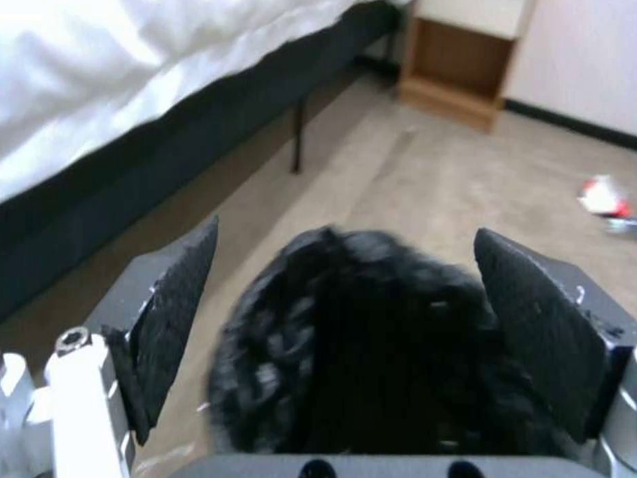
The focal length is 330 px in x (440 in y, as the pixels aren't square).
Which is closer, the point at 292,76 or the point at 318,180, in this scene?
the point at 292,76

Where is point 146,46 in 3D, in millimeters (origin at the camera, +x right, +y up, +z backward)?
(-182, 153, -353)

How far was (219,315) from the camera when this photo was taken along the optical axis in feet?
2.10

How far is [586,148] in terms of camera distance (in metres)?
1.37

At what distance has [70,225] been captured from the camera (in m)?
0.37

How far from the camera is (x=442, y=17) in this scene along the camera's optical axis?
1273 millimetres

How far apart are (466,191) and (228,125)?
0.76 meters

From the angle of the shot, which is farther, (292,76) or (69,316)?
(292,76)

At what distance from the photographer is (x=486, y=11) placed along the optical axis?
120.5 cm

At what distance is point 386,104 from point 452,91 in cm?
28.7

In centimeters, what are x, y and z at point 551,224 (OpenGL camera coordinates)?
(68.3, 3.1, -96.9)

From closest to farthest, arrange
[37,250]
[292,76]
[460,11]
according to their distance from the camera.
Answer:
[37,250] → [292,76] → [460,11]

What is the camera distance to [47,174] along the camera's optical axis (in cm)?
29.7

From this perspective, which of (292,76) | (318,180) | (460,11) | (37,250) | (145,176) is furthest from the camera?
(460,11)

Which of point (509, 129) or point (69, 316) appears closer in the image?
point (69, 316)

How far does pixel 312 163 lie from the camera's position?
1.04 meters

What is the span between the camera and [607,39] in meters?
1.34

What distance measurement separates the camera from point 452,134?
4.314 feet

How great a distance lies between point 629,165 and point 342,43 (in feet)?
4.01

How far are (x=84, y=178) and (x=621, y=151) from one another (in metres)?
1.86

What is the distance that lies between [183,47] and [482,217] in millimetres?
842

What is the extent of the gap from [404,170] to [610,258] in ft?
1.90

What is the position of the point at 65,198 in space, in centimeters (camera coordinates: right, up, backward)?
(-26.9, 3.2, -35.4)
